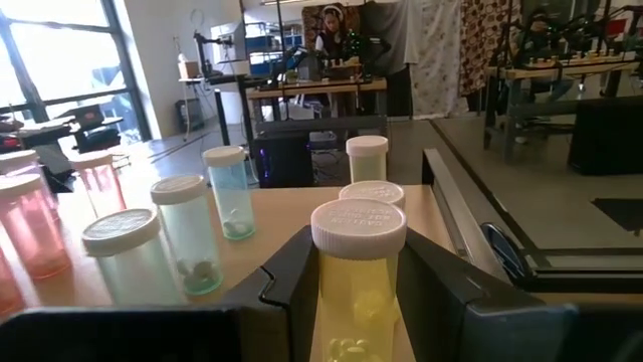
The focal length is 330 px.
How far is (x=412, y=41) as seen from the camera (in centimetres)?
413.7

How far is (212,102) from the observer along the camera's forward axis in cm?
538.9

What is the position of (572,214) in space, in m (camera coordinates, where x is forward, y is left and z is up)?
(2.152, -1.631, -0.221)

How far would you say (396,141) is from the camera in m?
3.993

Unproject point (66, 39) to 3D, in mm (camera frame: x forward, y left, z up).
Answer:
(3721, 3019, 1638)

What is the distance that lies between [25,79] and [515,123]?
16.246 ft

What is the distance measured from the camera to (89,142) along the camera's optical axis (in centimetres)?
274.7

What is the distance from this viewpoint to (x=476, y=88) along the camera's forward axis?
438.8 cm

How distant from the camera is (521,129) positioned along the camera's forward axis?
10.802 feet

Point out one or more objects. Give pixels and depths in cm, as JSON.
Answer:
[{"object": "yellow bottle", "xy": [358, 292], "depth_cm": 8.8}]

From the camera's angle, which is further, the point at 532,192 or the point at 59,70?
the point at 59,70

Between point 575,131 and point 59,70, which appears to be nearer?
point 575,131

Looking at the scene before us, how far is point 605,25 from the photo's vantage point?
3.072m

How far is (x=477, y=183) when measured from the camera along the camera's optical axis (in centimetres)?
275.0

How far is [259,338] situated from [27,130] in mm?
2883

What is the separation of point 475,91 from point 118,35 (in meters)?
4.889

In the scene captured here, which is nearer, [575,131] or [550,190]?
[550,190]

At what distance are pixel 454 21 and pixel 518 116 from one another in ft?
5.917
